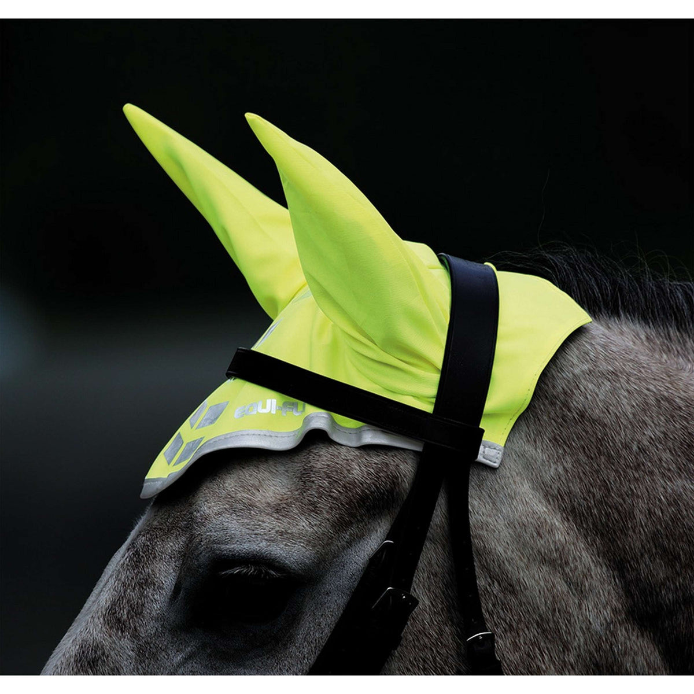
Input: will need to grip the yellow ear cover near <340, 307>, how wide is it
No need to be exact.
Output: 0.34 metres
